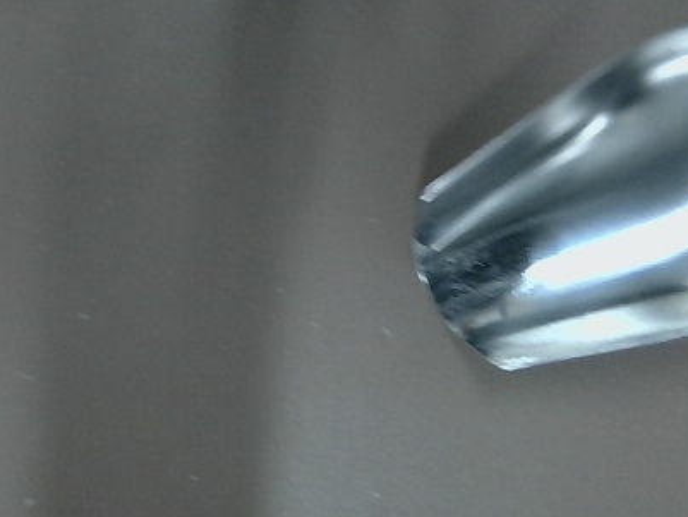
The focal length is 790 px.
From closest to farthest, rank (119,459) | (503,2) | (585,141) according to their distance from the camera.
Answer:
(585,141)
(503,2)
(119,459)

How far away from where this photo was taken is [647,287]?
0.872 feet

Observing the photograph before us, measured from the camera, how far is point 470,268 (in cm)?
27.7

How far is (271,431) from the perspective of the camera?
30.1 cm

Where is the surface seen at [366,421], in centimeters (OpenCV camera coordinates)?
(0.8, 6.2, 29.9)

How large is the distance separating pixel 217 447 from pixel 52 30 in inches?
6.54

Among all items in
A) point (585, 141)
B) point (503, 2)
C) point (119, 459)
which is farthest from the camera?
point (119, 459)

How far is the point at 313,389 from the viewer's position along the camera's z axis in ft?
0.981

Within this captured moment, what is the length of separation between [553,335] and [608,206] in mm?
47

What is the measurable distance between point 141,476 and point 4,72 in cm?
15.9

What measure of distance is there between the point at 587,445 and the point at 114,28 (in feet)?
0.765

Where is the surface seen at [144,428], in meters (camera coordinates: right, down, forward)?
(-0.076, 0.065, 0.304)

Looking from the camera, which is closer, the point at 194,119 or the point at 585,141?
the point at 585,141

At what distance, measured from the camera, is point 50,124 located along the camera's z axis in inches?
11.57

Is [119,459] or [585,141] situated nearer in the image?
[585,141]

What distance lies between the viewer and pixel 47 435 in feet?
1.003

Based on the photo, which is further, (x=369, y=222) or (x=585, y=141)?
(x=369, y=222)

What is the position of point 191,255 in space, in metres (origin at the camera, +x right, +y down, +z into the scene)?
(-0.057, -0.001, 0.296)

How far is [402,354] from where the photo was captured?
296 millimetres

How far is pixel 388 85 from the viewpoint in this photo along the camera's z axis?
0.941 ft

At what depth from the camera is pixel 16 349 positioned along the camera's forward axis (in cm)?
30.3

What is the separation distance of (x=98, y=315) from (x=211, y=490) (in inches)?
3.12

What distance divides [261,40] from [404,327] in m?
0.117
